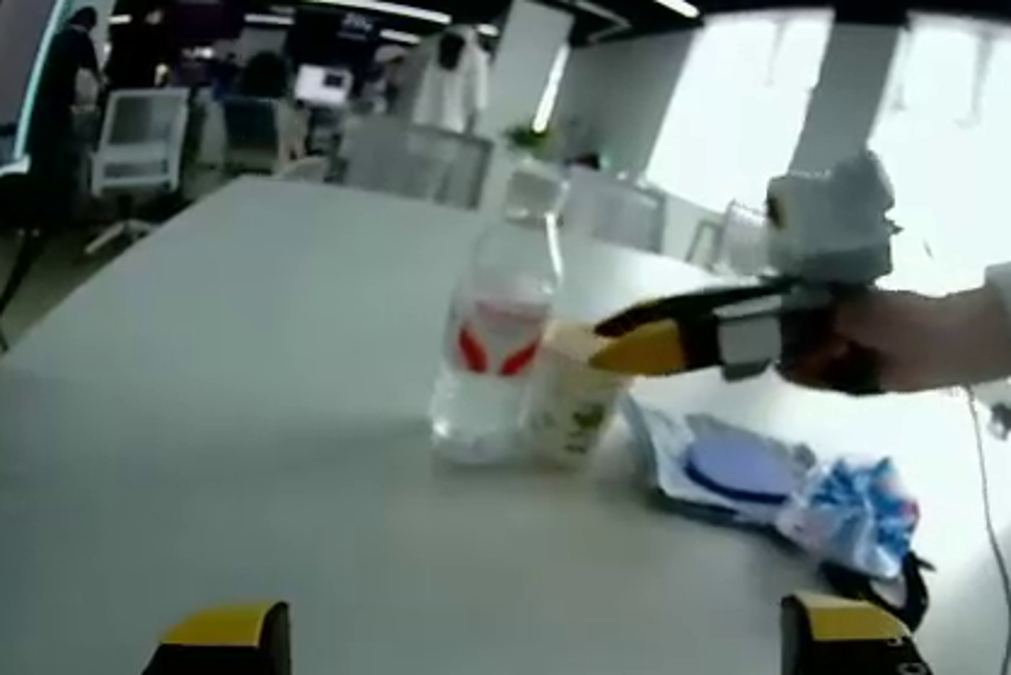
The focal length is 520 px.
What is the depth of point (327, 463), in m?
0.279
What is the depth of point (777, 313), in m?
0.246
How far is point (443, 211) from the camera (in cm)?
100.6
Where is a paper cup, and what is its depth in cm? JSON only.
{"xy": [572, 402], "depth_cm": 31.3}
